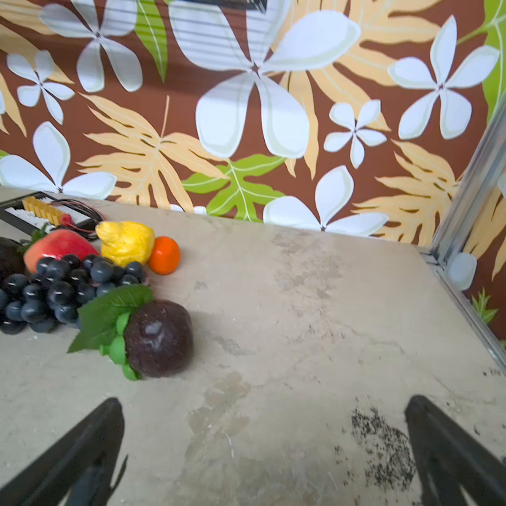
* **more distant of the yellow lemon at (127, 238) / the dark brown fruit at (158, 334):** The yellow lemon.
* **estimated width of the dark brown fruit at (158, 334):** 5.1 cm.
